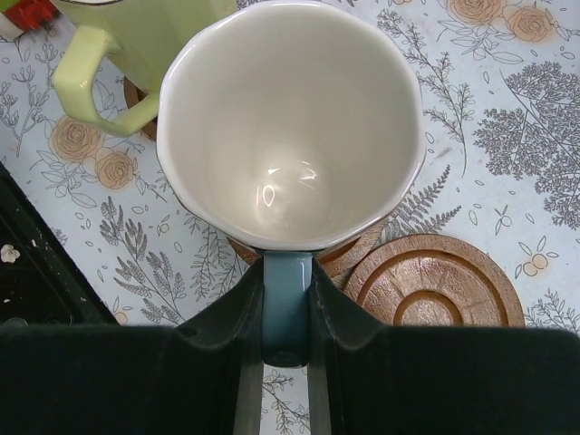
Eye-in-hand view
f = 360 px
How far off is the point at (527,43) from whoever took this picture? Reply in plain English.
Around 10 inches.

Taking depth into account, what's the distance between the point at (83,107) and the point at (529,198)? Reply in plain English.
approx 10 inches

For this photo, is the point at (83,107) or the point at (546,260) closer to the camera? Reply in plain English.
The closer one is the point at (83,107).

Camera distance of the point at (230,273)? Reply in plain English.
Depth: 9 inches.

